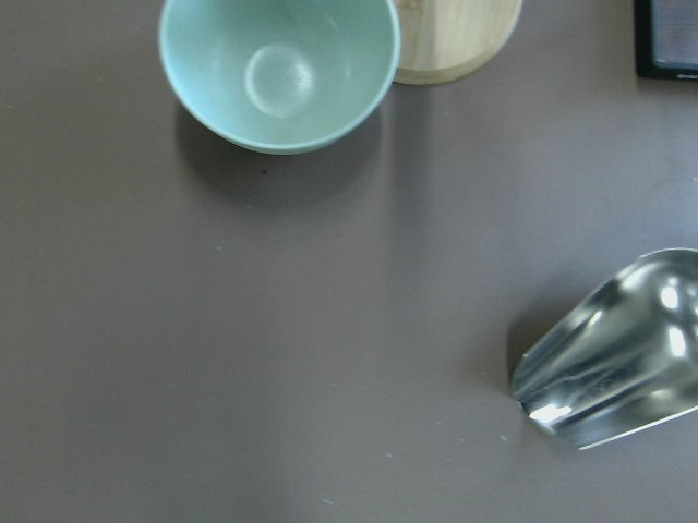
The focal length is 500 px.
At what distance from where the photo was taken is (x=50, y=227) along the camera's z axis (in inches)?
12.42

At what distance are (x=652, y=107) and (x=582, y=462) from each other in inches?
9.77

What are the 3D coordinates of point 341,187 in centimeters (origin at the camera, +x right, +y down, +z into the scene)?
(-0.6, -4.7, 33.2)

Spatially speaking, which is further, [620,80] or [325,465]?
[620,80]

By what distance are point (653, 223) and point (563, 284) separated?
0.078 m

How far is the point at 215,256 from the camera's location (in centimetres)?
32.1

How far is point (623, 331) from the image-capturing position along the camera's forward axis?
0.305 m

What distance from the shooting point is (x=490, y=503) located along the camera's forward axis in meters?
0.319

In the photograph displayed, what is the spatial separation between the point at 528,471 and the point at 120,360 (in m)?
0.266

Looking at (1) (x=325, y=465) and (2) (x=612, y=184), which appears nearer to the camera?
(1) (x=325, y=465)

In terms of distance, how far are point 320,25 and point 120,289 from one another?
21.1 centimetres

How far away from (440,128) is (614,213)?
0.132 metres

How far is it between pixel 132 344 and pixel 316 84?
0.203m

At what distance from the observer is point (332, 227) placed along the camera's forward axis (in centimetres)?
32.9

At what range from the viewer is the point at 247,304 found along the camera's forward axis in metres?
0.320

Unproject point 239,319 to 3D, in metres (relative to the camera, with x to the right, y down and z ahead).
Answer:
(-0.070, 0.038, 0.319)

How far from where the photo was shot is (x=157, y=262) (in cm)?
31.8

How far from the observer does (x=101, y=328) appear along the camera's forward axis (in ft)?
1.023

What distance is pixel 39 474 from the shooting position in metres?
0.301

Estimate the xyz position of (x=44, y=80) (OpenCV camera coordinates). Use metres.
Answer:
(-0.198, -0.116, 0.324)

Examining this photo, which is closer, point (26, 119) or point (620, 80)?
point (26, 119)
